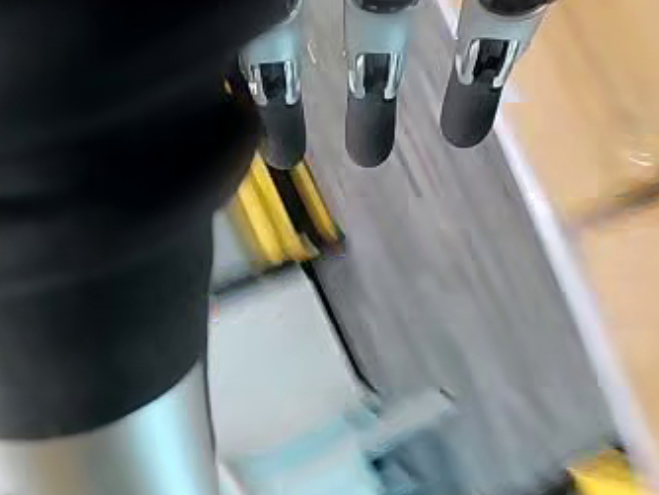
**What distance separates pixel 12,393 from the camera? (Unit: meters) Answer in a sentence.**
In camera coordinates, pixel 12,393 has a depth of 0.111 meters.

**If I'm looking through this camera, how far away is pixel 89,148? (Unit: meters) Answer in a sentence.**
The estimated depth of pixel 89,148 from the camera is 0.082 meters.

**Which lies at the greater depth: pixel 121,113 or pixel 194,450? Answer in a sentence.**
Measured from the camera, the farther of pixel 121,113 and pixel 194,450 is pixel 194,450.

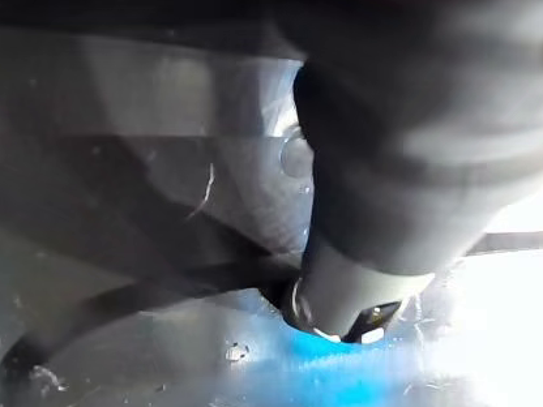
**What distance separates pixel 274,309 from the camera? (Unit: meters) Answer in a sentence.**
In camera coordinates, pixel 274,309 has a depth of 0.134 meters.

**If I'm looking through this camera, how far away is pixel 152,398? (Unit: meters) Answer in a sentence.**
The estimated depth of pixel 152,398 from the camera is 0.128 meters.

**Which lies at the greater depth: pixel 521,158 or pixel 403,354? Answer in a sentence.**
Measured from the camera, the farther of pixel 521,158 and pixel 403,354 is pixel 403,354.

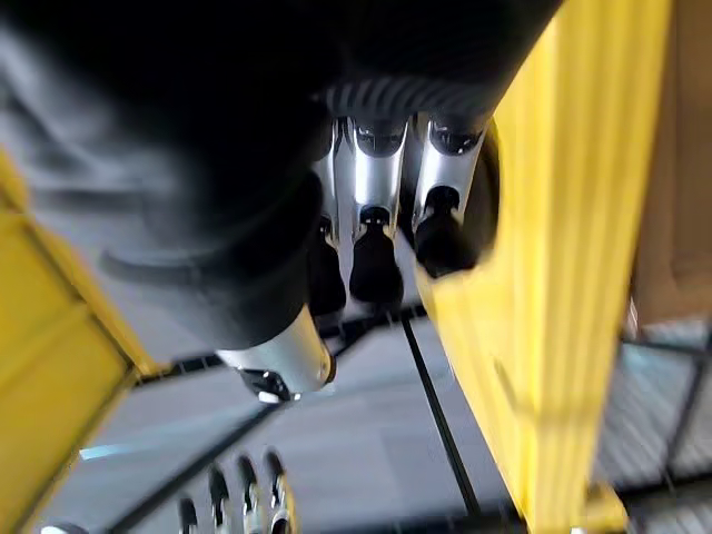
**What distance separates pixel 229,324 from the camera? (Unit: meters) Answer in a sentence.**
In camera coordinates, pixel 229,324 has a depth of 0.087 meters.

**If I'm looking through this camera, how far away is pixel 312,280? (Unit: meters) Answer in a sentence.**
The estimated depth of pixel 312,280 from the camera is 0.159 meters.

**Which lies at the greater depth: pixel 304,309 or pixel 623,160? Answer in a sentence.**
Measured from the camera, the farther of pixel 304,309 and pixel 623,160 is pixel 623,160.

